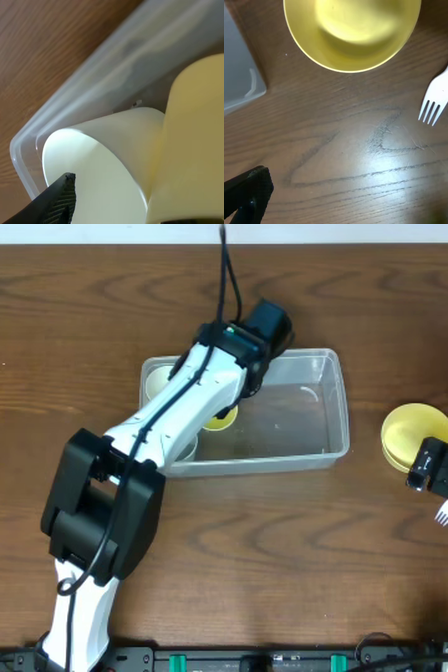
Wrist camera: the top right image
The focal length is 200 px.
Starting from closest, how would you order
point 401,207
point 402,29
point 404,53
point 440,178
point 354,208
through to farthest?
point 402,29 → point 404,53 → point 440,178 → point 401,207 → point 354,208

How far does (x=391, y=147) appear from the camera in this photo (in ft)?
0.773

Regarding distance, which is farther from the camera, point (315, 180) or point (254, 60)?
point (315, 180)

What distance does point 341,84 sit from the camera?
0.235m

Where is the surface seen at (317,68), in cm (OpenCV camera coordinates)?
(-2.0, -5.0, 23.9)

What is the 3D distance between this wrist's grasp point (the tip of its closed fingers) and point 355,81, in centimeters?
15.2

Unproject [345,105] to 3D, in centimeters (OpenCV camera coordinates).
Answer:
(1.2, -0.7, 24.0)

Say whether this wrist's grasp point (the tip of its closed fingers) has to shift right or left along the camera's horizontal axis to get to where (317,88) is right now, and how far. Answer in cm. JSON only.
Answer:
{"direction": "left", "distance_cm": 3.5}

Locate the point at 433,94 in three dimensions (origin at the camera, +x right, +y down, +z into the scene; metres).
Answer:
(0.104, -0.019, 0.203)

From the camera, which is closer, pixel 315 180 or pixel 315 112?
pixel 315 112

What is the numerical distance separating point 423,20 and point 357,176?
197 millimetres

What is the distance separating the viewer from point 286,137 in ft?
0.902

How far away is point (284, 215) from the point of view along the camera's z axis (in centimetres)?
31.0

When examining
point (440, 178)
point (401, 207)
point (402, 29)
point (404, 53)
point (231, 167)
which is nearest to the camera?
point (402, 29)

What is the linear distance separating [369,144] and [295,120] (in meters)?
0.098

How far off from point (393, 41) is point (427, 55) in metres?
0.040

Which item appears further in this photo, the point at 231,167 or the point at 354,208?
the point at 231,167

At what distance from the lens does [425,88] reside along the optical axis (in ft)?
0.681

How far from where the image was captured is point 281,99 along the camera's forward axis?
0.863 feet

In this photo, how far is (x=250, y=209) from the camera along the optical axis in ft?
0.293

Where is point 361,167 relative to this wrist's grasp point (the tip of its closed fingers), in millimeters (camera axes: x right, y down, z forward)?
(19, 36, 160)

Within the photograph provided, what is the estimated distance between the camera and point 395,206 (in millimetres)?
253

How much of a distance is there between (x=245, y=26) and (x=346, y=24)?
0.402 feet

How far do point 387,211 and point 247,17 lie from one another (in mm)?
295

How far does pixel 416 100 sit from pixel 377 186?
4.76 inches

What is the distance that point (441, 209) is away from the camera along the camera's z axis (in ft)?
0.772

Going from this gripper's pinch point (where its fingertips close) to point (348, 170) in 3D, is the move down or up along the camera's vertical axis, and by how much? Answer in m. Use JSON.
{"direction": "down", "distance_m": 0.041}
